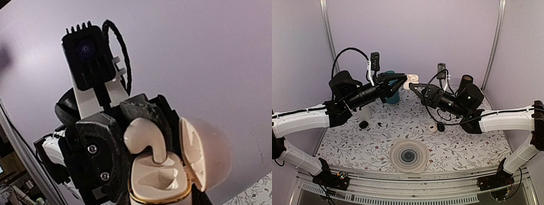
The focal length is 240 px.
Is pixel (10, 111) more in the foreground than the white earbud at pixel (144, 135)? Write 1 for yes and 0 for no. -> 0
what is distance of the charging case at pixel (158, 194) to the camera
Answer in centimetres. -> The distance between the lens and the charging case at pixel (158, 194) is 7.2 cm.
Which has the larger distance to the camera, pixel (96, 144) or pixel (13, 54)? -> Between pixel (96, 144) and pixel (13, 54), the more distant from the lens is pixel (13, 54).
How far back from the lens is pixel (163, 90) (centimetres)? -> The camera depth at pixel (163, 90) is 69.3 cm.
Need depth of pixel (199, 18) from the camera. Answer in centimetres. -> Measured from the camera, pixel (199, 18) is 66.5 cm away.
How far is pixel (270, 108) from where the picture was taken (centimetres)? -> Pixel (270, 108) is at a depth of 67.3 cm.
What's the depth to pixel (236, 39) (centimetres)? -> Pixel (236, 39) has a depth from the camera of 66.2 cm.
